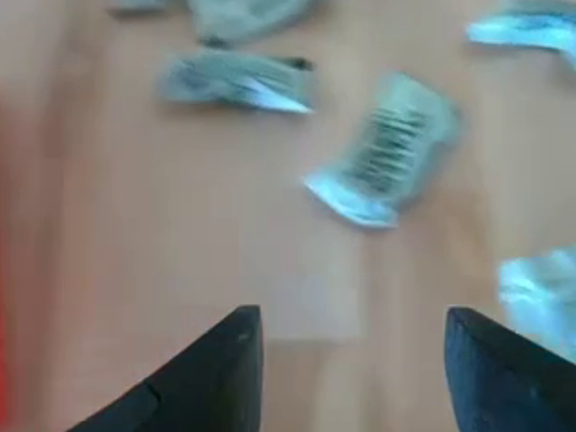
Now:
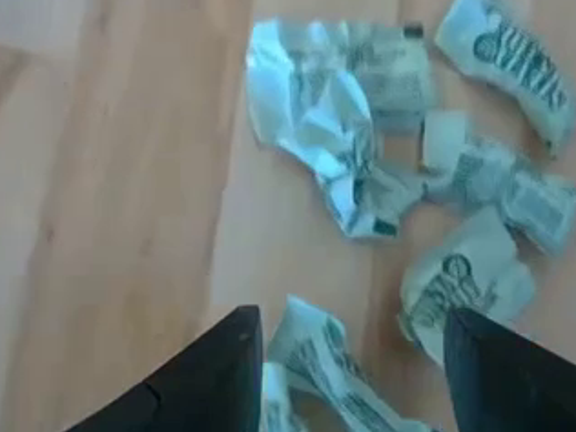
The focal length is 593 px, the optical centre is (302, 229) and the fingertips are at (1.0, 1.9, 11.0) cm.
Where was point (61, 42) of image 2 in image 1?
[346, 322]
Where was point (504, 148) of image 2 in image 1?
out of view
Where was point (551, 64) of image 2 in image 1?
out of view
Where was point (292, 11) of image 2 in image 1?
[533, 245]
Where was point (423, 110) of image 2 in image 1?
out of view
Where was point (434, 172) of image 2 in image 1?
out of view
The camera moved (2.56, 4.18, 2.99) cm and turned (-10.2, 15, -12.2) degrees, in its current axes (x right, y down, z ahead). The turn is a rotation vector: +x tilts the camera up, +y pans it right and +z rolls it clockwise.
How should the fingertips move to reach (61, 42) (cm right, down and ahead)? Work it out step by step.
Match in image 1: (346, 322)
Lens distortion: small
With the camera's turn undone = (346, 322) rotated by (10.2, -15, 12.2) degrees = (181, 207)
Disparity in y = 207 − 42 = 165 px
Pixels from centre = 207 − 229 = -22 px
Depth = (focal length × move down − pixels from centre × move ahead) ÷ disparity = (593 × 4.18 − (-22) × 2.99) ÷ 165 = (2478.74 − (-65.78)) ÷ 165 = 2544.52 ÷ 165 = 15.4 cm
Right of the camera = (x − centre x) × depth ÷ focal length = (61 − 302) × 15.4 ÷ 593 = -6.3 cm
Down from the camera = (y − centre y) × depth ÷ focal length = (42 − 229) × 15.4 ÷ 593 = -4.9 cm
Offset = (right, down, depth) − fingertips = (-6.3, -4.9, 15.4) − (1.0, 1.9, 11.0) = (-7.3, -6.8, 4.4) cm
Would the fingertips close on that exact spot? no
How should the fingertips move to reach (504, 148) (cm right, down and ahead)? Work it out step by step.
Match in image 1: out of view, so can't triangulate
Depth ≈ 16.8 cm
Right of the camera = (x − centre x) × depth ÷ focal length = (504 − 302) × 16.8 ÷ 593 = 5.7 cm
Down from the camera = (y − centre y) × depth ÷ focal length = (148 − 229) × 16.8 ÷ 593 = -2.3 cm
Offset = (right, down, depth) − fingertips = (5.7, -2.3, 16.8) − (1.0, 1.9, 11.0) = (4.7, -4.2, 5.8) cm
Would the fingertips close on that exact spot? no
